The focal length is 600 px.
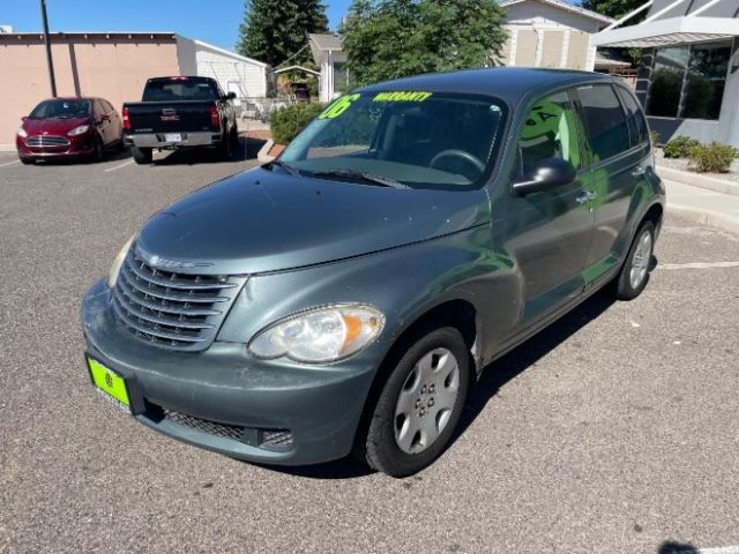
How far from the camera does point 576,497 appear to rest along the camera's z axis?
2662 mm

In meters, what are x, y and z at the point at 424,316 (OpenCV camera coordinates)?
(0.24, 0.17, 2.61)

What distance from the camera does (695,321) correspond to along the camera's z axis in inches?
183

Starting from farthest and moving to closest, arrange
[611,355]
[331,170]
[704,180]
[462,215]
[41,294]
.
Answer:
[704,180] > [41,294] > [611,355] > [331,170] > [462,215]

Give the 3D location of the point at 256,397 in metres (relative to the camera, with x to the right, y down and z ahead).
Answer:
(-0.43, 0.46, 2.27)

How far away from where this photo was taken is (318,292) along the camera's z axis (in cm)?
235

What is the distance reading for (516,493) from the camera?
8.83 ft

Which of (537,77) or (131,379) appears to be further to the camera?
(537,77)

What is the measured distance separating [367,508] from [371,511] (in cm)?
3

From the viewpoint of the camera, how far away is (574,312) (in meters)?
4.83

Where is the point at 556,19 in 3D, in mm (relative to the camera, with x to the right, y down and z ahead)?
(8422, -11588, 27016)

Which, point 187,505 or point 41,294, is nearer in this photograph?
point 187,505

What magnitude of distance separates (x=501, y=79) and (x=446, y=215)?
4.30 feet

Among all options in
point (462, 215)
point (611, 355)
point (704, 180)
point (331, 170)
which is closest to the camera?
point (462, 215)

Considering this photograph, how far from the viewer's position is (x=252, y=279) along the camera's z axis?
238cm

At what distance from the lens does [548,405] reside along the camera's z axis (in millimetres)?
3426

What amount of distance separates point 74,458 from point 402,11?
1181 centimetres

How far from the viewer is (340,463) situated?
2.91 metres

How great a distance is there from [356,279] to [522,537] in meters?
1.24

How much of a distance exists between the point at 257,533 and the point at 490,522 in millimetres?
967

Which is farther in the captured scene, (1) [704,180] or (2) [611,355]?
(1) [704,180]

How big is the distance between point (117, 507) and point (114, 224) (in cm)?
594

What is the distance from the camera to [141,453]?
297cm
